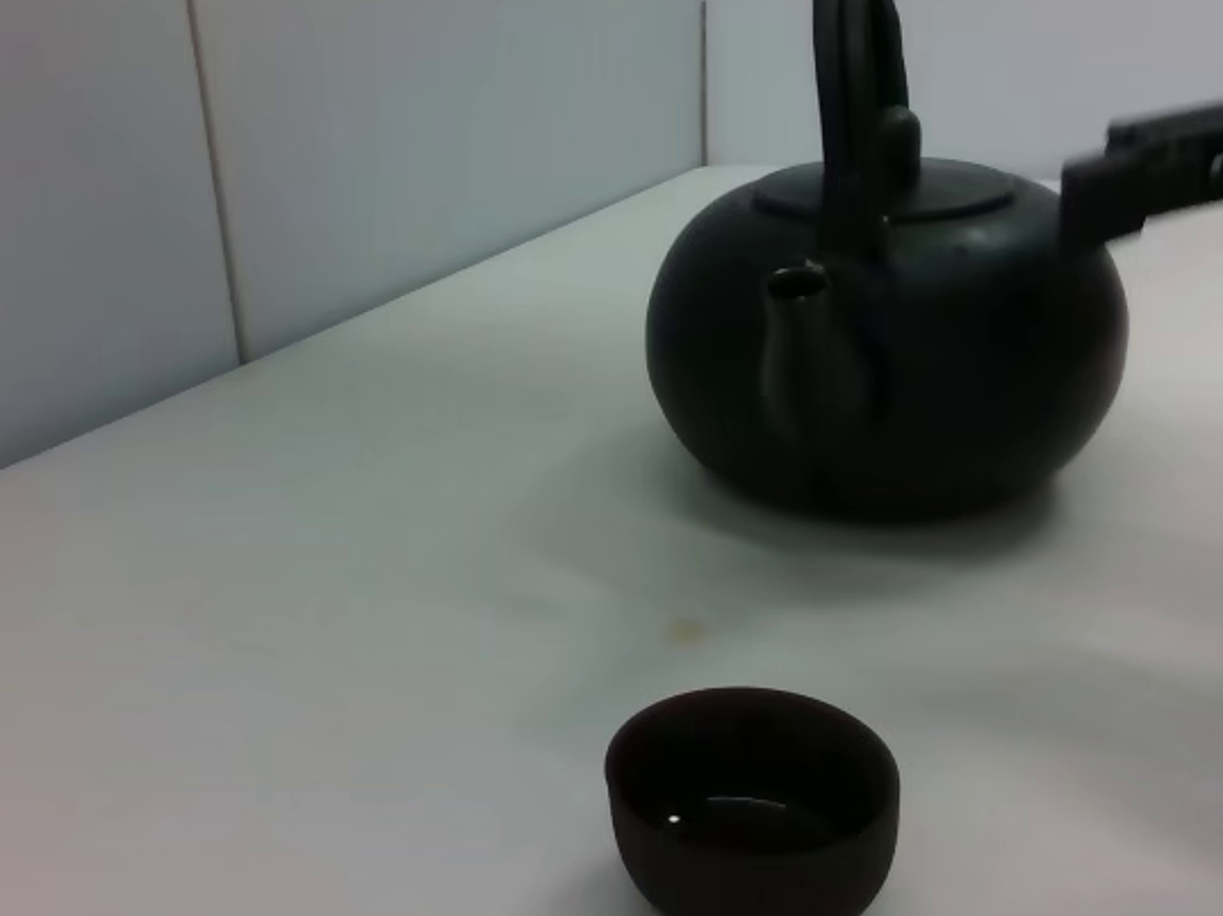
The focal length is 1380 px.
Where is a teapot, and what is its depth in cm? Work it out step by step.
Location: (882, 354)
Edge pixels: (745, 187), (1122, 370)
Span in pixels = sqrt((1122 - 745)**2 + (370 - 187)**2) = 419 px
Real span ~ 11.3 cm
Distance from the camera = focal length * real span / span in pixels = 1380 * 11.3 / 419 = 37.2 cm
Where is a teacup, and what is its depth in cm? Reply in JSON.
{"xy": [752, 810], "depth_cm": 27.1}
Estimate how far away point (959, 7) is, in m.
0.750
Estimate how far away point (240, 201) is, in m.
0.557
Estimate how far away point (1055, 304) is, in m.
0.360
